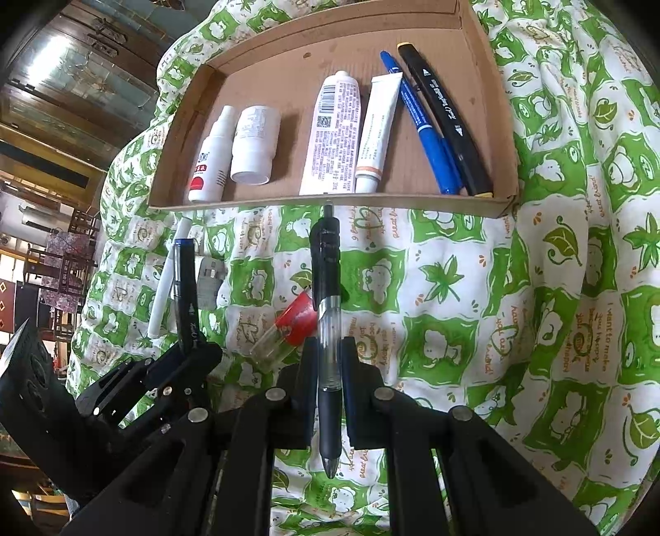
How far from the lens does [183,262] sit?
14.0cm

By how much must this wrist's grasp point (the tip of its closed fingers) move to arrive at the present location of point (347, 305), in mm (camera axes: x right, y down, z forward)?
(9, -20, 25)

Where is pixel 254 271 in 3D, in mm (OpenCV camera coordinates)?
(-58, -5, 188)

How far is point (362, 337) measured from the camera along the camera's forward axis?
0.476ft

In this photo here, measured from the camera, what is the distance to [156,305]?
0.207 metres

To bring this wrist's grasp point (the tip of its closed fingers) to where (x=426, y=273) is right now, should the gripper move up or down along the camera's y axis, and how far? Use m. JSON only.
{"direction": "up", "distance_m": 0.038}

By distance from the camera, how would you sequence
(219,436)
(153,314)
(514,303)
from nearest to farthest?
1. (219,436)
2. (514,303)
3. (153,314)

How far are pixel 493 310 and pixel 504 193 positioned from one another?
0.201ft

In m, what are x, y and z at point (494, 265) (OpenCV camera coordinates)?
(0.089, -0.006, 0.117)

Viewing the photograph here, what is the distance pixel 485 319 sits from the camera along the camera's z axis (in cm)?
11.6

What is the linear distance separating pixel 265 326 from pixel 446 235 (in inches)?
5.28

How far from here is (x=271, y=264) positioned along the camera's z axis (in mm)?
182

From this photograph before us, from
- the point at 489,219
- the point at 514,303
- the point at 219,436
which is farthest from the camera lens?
the point at 489,219

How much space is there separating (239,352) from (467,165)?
7.90 inches

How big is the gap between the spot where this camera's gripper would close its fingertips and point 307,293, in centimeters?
4.2

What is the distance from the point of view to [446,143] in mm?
124

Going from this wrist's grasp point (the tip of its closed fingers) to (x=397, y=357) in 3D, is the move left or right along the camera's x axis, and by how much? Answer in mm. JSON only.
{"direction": "right", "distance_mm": 36}

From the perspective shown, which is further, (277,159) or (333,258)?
(277,159)

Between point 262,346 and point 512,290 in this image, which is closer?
point 512,290

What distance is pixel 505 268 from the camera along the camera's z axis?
114 millimetres

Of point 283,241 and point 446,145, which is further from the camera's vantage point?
point 283,241

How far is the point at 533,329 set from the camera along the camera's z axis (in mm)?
93

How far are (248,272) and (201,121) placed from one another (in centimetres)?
21.1

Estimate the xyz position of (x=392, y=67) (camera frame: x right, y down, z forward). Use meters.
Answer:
(0.047, -0.157, 0.136)

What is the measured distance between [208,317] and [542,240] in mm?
248

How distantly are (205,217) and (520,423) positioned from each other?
0.285 m

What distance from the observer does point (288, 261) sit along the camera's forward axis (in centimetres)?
17.5
